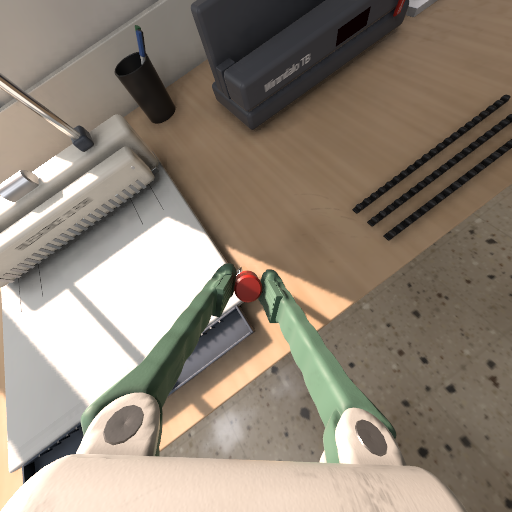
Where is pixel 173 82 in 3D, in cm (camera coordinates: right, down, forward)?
(-22.1, -46.5, 49.8)

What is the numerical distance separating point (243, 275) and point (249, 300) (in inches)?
0.85

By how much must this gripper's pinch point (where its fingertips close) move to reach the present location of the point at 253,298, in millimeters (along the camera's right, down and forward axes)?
(6, 11, -18)

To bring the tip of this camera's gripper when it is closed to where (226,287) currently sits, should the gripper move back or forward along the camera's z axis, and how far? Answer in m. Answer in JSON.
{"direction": "back", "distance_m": 0.036}

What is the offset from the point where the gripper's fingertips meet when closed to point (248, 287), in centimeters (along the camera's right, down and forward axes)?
(0.2, 0.2, -1.9)

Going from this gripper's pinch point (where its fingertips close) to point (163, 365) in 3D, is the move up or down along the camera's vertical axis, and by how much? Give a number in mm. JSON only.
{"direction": "down", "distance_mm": 19}

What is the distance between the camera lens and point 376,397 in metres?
0.799

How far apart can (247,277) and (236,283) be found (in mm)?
11

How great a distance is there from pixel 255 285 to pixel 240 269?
3.65 inches

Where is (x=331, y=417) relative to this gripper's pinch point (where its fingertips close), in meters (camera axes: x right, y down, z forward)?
(0.037, 0.038, -0.103)

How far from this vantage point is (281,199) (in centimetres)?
30.8

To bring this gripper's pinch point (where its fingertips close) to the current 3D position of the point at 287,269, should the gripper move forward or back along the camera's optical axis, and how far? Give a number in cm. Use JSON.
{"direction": "forward", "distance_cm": 9.2}

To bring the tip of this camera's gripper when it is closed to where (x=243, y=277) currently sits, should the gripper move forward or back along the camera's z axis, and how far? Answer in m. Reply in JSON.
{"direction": "back", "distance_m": 0.020}

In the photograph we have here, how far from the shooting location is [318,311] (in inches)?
9.48

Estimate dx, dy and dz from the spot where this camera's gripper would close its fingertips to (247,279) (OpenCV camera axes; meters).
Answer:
(0.001, -0.005, -0.020)

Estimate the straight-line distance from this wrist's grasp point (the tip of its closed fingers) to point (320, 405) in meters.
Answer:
0.107

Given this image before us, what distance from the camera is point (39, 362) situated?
279 millimetres

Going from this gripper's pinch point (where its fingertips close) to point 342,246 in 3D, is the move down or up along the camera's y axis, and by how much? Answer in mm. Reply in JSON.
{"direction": "up", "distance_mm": 38}

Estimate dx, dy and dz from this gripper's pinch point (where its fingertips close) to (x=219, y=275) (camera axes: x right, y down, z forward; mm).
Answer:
(-22, -9, -22)

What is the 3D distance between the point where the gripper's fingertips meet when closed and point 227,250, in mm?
133
